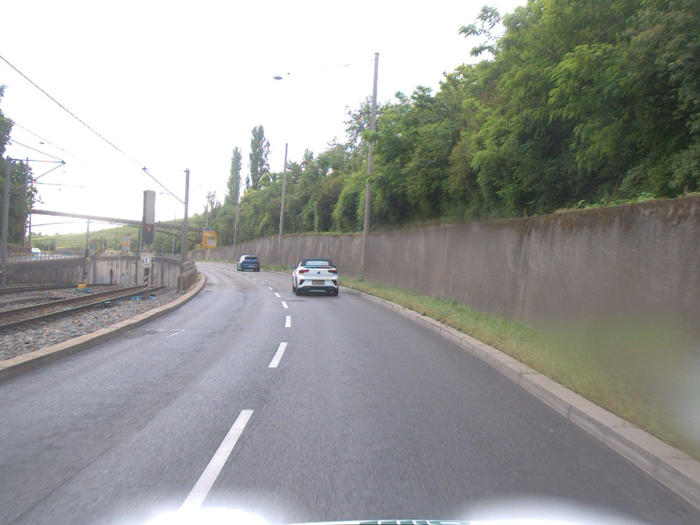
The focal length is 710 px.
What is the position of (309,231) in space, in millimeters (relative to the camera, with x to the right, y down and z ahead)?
(-3827, -2844, 67039)

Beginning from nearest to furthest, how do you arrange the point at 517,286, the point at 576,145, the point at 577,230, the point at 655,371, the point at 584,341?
the point at 655,371
the point at 584,341
the point at 577,230
the point at 517,286
the point at 576,145

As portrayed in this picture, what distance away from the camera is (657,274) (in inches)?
341

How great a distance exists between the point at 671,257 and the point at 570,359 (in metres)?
1.72

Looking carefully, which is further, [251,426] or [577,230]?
[577,230]

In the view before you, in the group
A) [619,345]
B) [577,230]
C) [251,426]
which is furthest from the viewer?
[577,230]

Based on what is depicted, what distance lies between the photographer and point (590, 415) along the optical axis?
6573 millimetres

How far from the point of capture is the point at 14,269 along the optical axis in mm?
37797

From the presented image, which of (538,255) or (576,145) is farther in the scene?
(576,145)

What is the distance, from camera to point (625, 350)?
29.0ft

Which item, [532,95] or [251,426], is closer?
[251,426]

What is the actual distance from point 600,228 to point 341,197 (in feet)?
116

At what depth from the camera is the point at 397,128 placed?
32719mm

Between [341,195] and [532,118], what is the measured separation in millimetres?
29001

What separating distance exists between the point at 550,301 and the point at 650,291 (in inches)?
152

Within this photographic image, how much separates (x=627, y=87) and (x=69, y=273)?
49815 millimetres

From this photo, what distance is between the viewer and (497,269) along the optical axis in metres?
16.5

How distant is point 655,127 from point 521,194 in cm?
714

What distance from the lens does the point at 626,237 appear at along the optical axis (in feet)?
31.9

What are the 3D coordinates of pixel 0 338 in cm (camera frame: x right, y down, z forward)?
(-647, 134, 1337)

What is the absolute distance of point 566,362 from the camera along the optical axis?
8458 millimetres

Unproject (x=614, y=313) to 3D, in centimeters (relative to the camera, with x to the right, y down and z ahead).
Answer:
(373, 68, 980)

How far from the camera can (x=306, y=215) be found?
206ft
